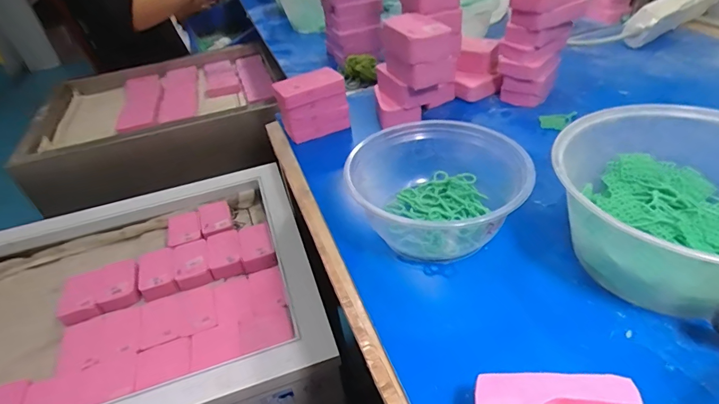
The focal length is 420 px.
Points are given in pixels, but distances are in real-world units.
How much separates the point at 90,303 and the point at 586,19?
2.835 ft

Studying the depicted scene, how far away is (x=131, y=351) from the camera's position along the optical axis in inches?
19.44

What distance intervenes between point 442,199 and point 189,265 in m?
0.390

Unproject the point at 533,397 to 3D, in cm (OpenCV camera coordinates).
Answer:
(8.4, 9.4, 20.2)

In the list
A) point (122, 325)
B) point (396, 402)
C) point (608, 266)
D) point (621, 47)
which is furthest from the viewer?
point (621, 47)

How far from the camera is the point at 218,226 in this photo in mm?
644

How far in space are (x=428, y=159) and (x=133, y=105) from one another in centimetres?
95.8

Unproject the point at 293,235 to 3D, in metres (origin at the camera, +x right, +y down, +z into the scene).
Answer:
(-0.098, 0.050, 0.627)

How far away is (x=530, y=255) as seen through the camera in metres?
0.318

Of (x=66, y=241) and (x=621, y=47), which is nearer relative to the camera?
(x=621, y=47)

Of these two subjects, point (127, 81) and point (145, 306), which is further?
point (127, 81)

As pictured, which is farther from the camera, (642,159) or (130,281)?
(130,281)

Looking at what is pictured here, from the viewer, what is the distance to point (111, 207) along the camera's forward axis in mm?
679

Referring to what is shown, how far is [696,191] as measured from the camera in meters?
0.315

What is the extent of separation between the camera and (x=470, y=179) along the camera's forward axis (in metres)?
0.357

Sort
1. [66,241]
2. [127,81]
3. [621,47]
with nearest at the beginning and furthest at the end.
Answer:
[621,47] → [66,241] → [127,81]

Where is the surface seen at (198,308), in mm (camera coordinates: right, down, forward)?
(-203, 135, 533)

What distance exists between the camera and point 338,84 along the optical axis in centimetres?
45.8

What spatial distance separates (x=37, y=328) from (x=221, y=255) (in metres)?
0.245

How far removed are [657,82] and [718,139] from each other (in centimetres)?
24.2

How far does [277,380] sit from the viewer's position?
43.0cm

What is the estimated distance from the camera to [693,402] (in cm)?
22.4

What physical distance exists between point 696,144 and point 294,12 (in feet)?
2.390
